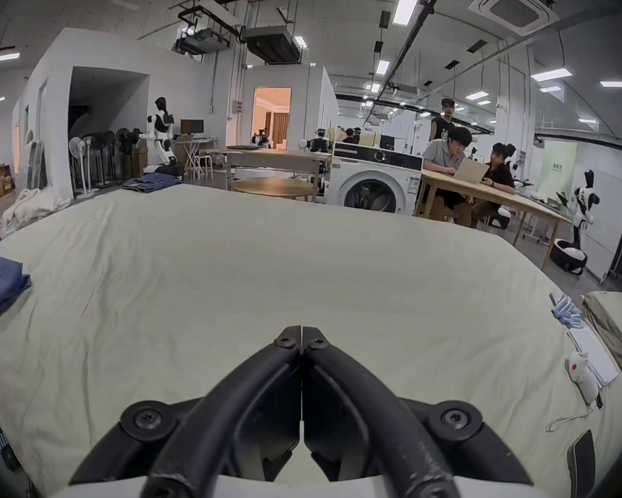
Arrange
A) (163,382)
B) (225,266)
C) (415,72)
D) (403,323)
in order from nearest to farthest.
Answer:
1. (163,382)
2. (403,323)
3. (225,266)
4. (415,72)

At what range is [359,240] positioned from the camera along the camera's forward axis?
0.638 m

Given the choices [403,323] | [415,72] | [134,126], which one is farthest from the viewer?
[415,72]

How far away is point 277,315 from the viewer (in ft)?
1.094

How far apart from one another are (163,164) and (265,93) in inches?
164.02

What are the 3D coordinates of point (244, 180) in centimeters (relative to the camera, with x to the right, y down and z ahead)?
(-61.7, -63.1, 193.4)

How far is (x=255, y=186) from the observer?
5.738 feet

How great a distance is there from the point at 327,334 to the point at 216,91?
261.91 inches

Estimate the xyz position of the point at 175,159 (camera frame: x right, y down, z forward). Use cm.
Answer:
(-232.6, -150.9, 312.6)

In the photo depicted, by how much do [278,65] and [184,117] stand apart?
2.979 metres

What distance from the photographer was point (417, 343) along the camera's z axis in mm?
301

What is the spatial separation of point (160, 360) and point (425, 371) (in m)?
0.348

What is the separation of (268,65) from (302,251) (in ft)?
22.250

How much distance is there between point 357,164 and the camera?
1281 mm

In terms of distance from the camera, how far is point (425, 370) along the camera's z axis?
25.6cm

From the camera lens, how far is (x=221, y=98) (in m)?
4.734

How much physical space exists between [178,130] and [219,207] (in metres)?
5.265

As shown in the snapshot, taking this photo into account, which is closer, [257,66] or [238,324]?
[238,324]

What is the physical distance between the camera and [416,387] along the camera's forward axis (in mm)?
232

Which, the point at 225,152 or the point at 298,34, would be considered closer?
the point at 225,152

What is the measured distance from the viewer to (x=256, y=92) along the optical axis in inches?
205.26

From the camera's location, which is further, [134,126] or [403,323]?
[134,126]

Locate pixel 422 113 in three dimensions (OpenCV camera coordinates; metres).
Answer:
(4.245, -4.958, 6.586)
